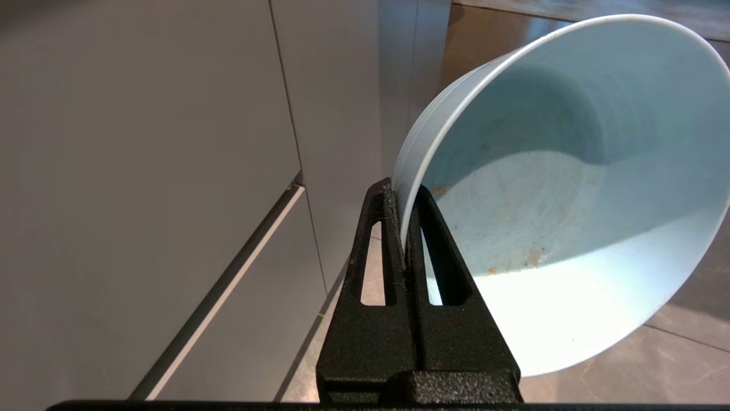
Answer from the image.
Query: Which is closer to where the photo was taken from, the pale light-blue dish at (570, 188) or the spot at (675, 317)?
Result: The nearer one is the pale light-blue dish at (570, 188).
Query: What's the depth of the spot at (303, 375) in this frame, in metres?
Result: 0.735 m.
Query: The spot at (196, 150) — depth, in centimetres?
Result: It's roughly 30.0 cm from the lens.
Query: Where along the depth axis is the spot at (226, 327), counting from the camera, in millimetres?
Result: Approximately 410 mm.
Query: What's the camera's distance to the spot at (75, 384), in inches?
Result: The depth is 10.0 in.
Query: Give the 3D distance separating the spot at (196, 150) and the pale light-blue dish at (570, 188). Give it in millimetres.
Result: About 271 mm.
